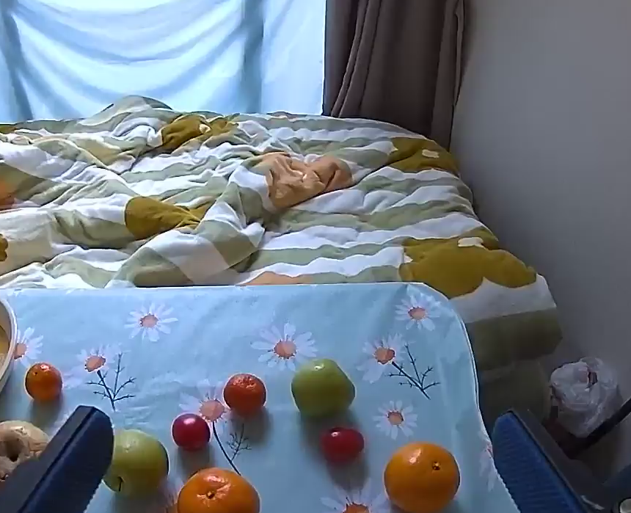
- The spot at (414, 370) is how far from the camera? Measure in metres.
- The distance between the lens and the spot at (414, 370) is 0.428 m.
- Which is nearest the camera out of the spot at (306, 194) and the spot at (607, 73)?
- Of the spot at (306, 194) and the spot at (607, 73), the camera is closer to the spot at (607, 73).
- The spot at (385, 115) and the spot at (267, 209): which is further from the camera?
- Of the spot at (385, 115) and the spot at (267, 209), the more distant from the viewpoint is the spot at (385, 115).
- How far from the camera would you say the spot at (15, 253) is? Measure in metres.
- Relative to the camera, the spot at (15, 253) sits at a depth of 0.767 m.
